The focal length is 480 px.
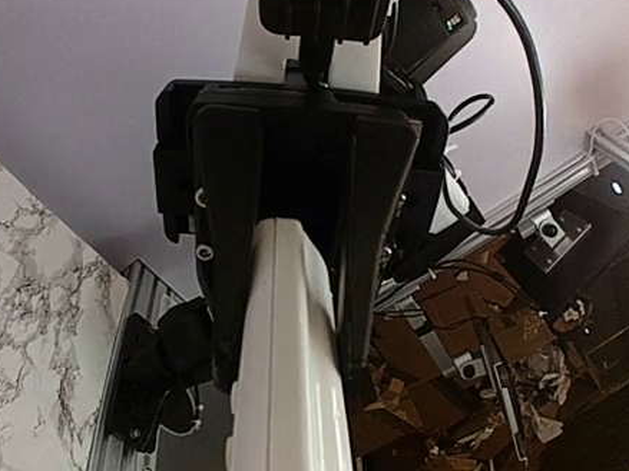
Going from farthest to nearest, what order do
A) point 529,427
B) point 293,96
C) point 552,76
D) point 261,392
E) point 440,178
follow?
point 529,427 > point 552,76 > point 440,178 > point 293,96 > point 261,392

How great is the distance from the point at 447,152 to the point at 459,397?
2.73 metres

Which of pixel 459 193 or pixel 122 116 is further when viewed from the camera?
pixel 122 116

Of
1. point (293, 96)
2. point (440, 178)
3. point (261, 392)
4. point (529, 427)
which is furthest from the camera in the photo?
point (529, 427)

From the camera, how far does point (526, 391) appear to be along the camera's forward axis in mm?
3082

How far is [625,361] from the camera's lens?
3.52 metres

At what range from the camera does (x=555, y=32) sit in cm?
60.2

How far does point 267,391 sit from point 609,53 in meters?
0.79

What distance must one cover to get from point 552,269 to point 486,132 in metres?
0.26

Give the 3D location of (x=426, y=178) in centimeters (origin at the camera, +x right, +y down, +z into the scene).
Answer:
(4.3, -2.2, 18.1)

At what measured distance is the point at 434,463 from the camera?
2912mm

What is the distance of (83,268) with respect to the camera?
59.6cm

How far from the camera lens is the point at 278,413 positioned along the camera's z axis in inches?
3.05

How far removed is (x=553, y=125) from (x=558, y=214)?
17.6 centimetres

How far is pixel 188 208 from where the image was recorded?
0.18 meters

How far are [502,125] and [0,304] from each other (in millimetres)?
695

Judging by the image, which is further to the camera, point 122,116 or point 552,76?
point 552,76

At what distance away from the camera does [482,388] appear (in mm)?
3019

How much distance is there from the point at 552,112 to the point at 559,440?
402.3 cm

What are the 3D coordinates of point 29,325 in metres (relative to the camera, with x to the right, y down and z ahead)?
(-0.308, 0.095, 0.454)

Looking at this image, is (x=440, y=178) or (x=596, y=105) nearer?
(x=440, y=178)

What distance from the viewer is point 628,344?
3508mm

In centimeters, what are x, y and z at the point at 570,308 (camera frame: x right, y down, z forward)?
(45.1, 12.2, 76.2)
